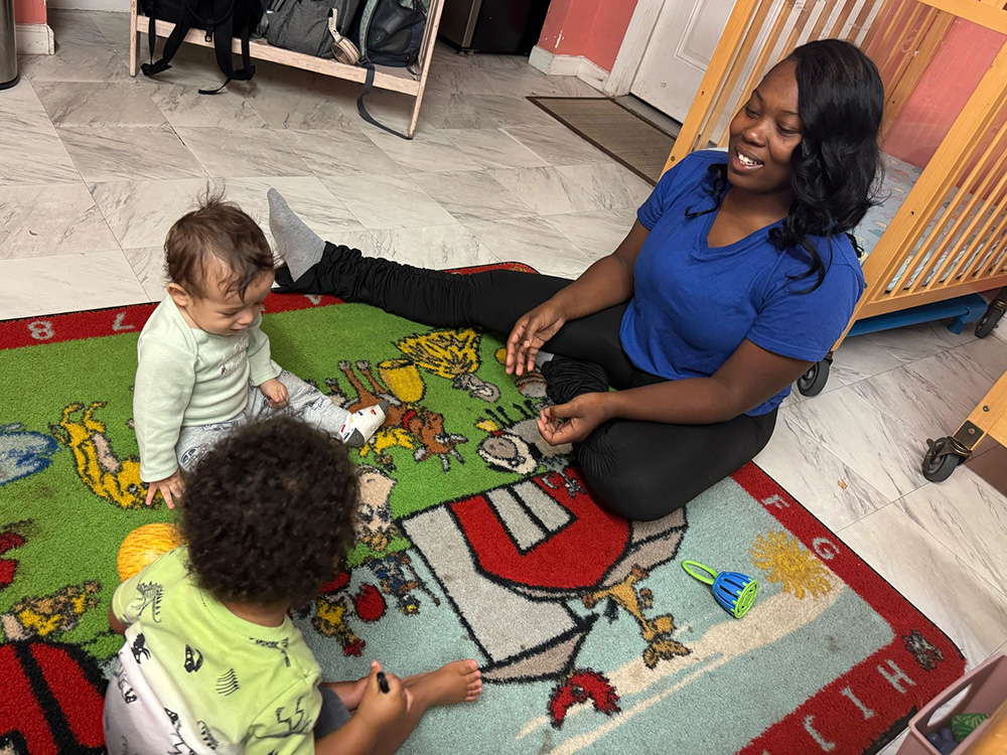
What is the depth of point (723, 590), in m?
1.408
